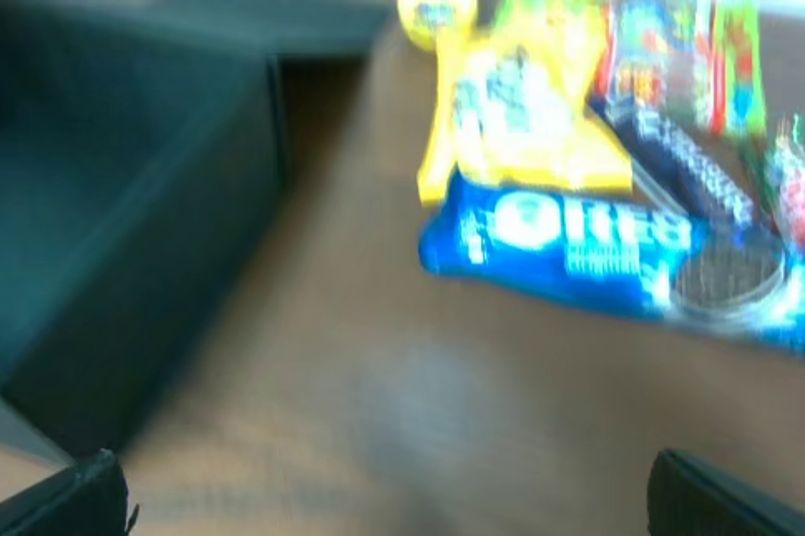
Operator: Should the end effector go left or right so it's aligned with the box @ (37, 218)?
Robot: left
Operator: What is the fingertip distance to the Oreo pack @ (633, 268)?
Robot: roughly 0.191 m
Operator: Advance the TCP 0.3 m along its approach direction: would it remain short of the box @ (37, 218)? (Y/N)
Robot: N
